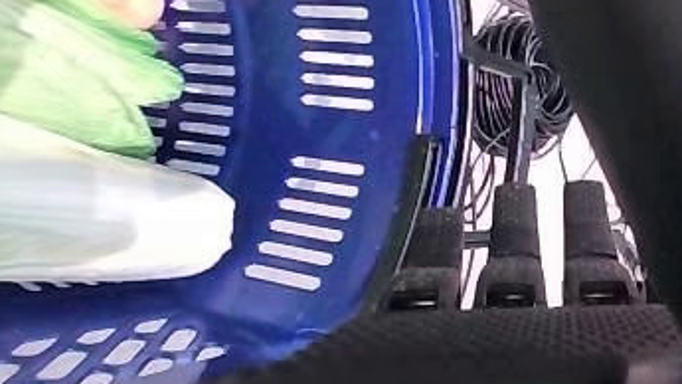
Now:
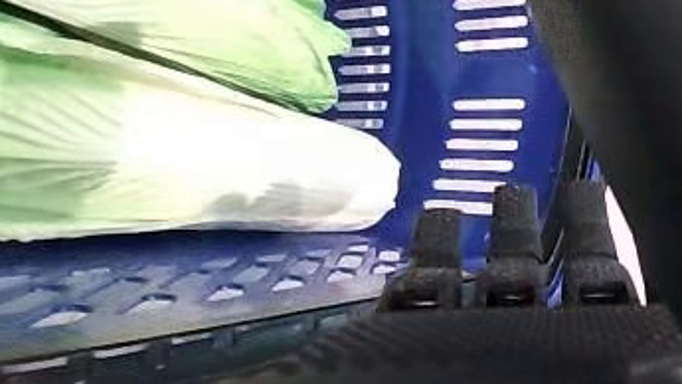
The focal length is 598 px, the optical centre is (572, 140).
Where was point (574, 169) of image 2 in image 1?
[404, 244]
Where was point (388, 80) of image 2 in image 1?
[229, 127]
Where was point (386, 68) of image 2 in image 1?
[228, 114]
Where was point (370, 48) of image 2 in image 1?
[210, 91]
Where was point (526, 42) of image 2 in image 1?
[371, 105]
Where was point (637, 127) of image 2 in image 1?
on the gripper
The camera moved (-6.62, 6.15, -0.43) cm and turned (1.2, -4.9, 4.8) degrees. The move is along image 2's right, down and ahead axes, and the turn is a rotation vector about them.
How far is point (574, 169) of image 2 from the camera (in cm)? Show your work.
In image 1: (404, 244)
Lens distortion: small
With the camera's turn undone = (404, 244) rotated by (-1.2, 4.9, -4.8) degrees = (467, 266)
Disparity in x = 467 − 574 = -107 px
Pixels from centre = 467 − 572 = -105 px
Depth = (focal length × move right − pixels from centre × move ahead) / disparity = (598 × (-6.62) − (-105) × (-0.43)) / (-107) = (-3958.76 − 45.15) / (-107) = -4003.91 / (-107) = 37.4 cm
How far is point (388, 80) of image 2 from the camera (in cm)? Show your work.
In image 1: (229, 127)
Lens distortion: small
With the camera's turn undone = (229, 127) rotated by (-1.2, 4.9, -4.8) degrees = (294, 165)
Disparity in x = 294 − 388 = -94 px
Pixels from centre = 294 − 572 = -278 px
Depth = (focal length × move right − pixels from centre × move ahead) / disparity = (598 × (-6.62) − (-278) × (-0.43)) / (-94) = (-3958.76 − 119.54) / (-94) = -4078.3 / (-94) = 43.4 cm
